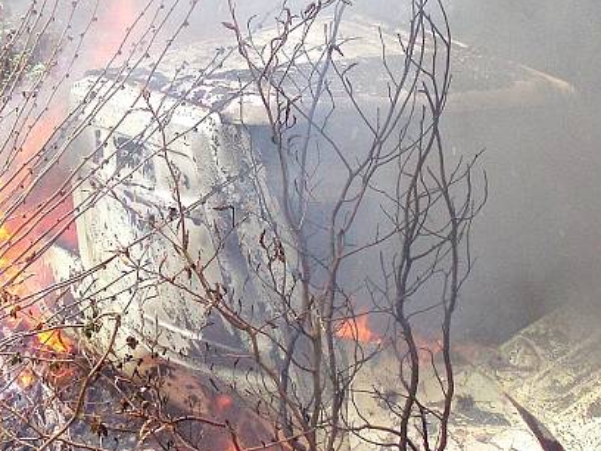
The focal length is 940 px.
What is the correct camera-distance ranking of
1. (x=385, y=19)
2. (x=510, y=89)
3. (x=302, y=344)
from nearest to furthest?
(x=302, y=344) < (x=510, y=89) < (x=385, y=19)

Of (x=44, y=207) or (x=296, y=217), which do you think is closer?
(x=44, y=207)

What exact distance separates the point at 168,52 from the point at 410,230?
9.77ft

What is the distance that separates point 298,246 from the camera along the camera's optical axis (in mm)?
2925

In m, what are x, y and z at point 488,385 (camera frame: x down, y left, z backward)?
(0.83, -0.98, -4.96)

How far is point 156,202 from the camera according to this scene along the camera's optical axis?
4583mm

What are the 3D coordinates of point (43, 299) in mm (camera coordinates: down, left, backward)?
(354, 1230, -4491)

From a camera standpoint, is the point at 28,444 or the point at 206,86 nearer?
the point at 28,444

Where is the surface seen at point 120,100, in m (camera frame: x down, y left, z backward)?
(-0.64, 0.92, -4.77)

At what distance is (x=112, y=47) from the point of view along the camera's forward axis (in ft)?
23.1

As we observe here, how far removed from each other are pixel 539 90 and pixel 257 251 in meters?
2.27

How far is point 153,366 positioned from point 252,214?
2.88ft

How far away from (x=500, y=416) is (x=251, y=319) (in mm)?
1544

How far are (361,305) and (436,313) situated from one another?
64 centimetres

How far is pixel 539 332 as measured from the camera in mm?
5397

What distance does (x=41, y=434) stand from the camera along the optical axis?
2.78 metres

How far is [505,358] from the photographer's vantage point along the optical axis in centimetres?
519

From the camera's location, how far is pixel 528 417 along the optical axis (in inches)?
181

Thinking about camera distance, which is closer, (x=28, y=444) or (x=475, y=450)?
(x=28, y=444)

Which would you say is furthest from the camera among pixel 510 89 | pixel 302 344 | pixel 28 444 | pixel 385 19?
pixel 385 19

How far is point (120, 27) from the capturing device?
7.63 metres

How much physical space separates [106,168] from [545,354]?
2.61 meters

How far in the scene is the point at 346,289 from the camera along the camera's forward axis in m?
4.69
